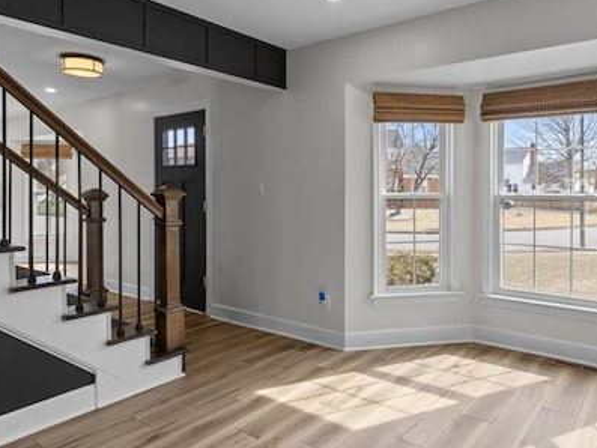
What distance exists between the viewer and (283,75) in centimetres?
403

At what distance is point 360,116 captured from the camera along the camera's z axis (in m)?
3.68

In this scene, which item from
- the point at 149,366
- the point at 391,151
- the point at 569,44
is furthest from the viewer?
the point at 391,151

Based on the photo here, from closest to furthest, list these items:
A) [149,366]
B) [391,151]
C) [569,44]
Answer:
1. [569,44]
2. [149,366]
3. [391,151]

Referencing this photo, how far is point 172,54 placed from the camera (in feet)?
10.6

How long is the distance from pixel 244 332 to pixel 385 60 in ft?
8.60

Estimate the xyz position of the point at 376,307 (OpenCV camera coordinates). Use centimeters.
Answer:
(65, 68, 376)

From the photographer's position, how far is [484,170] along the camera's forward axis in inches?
141

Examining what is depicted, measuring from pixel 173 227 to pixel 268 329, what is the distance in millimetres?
1429

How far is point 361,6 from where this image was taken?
119 inches

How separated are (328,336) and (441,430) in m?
1.53

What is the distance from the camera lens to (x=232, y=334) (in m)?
4.27

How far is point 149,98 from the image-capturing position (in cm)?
552

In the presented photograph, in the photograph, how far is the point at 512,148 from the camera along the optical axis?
3.51 metres

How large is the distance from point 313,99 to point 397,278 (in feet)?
5.40

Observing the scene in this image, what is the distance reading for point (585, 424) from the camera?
2.34 metres

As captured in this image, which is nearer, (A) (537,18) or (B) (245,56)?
(A) (537,18)

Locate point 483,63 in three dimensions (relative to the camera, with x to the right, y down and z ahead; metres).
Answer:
(1.26, -1.09, 2.98)

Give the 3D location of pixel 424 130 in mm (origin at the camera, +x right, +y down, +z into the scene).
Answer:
(1062, -787, 3757)

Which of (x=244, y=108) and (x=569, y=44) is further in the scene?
(x=244, y=108)

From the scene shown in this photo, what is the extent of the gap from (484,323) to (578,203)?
1.21 meters

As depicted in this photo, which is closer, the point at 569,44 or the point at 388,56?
the point at 569,44

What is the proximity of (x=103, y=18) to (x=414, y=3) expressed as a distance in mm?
1897
